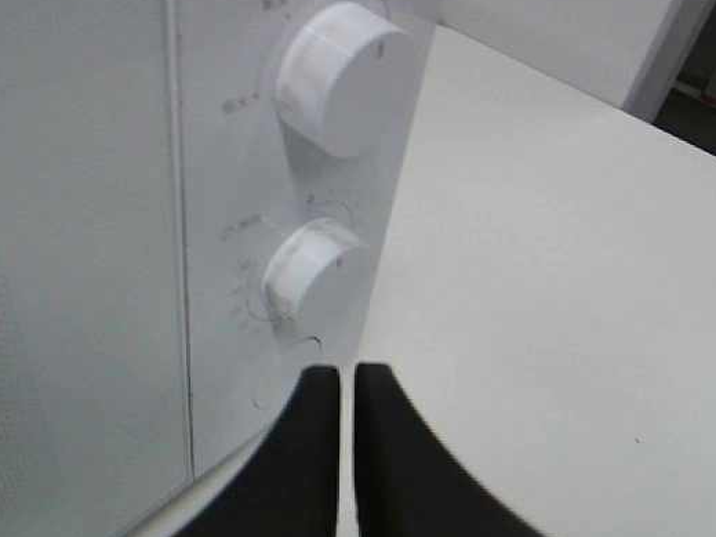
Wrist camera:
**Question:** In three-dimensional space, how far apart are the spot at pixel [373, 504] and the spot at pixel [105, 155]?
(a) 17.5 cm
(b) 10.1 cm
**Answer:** (b)

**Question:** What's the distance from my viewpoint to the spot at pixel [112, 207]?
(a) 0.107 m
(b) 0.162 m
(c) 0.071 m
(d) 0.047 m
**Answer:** (b)

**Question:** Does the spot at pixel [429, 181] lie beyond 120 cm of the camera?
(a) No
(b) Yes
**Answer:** (a)

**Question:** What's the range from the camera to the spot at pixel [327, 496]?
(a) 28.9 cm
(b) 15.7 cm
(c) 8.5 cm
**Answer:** (c)

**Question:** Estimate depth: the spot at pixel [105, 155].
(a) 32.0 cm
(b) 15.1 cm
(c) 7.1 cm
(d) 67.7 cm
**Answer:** (b)

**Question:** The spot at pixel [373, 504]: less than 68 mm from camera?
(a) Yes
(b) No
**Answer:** (b)

